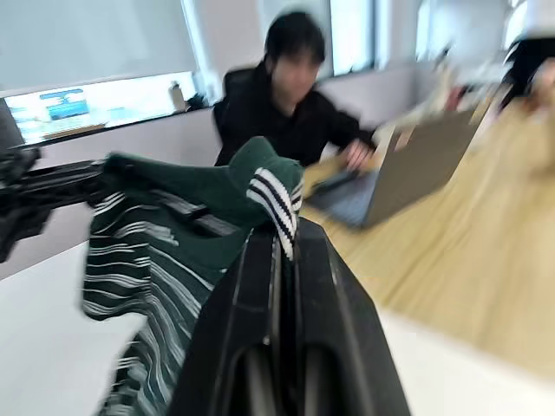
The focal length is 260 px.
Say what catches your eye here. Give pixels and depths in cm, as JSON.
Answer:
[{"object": "T-shirt", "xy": [157, 261], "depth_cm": 19.6}]

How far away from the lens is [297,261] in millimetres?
67

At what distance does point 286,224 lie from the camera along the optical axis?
7.7cm

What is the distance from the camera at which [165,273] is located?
19.6 centimetres

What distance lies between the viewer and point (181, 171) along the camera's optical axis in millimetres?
126

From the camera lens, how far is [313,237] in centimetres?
7.3

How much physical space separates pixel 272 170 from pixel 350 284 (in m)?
0.042

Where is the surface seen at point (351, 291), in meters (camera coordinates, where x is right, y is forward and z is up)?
(0.017, 0.063, -0.017)

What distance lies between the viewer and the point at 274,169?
0.273ft

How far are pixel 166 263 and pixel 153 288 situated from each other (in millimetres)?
42

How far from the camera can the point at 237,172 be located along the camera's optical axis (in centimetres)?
9.7

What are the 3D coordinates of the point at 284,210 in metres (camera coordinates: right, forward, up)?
(0.002, 0.078, 0.004)

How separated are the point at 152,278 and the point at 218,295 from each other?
6.88 inches

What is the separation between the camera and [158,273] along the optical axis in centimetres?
20.3
